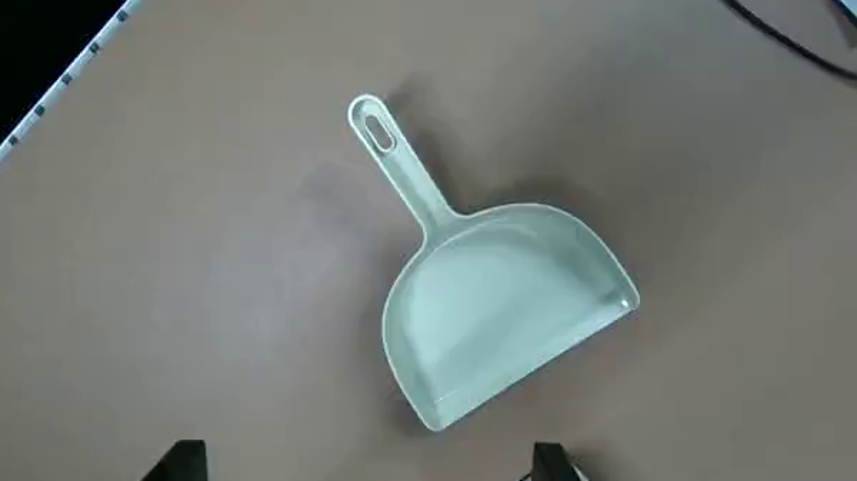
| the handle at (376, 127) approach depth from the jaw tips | 33.9 cm. |
